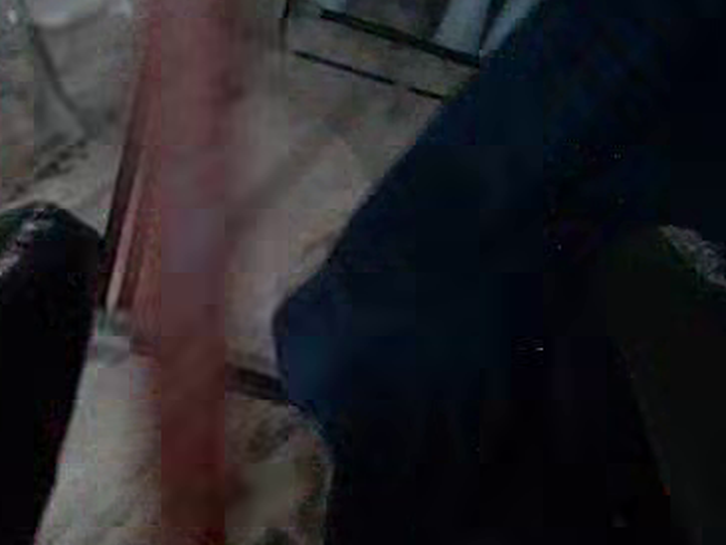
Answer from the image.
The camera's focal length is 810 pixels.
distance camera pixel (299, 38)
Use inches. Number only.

47.1

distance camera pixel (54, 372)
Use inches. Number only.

3.3

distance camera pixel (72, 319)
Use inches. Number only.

3.5

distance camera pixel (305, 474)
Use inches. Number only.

30.3

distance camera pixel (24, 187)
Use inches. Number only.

34.8

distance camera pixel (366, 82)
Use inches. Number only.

46.1

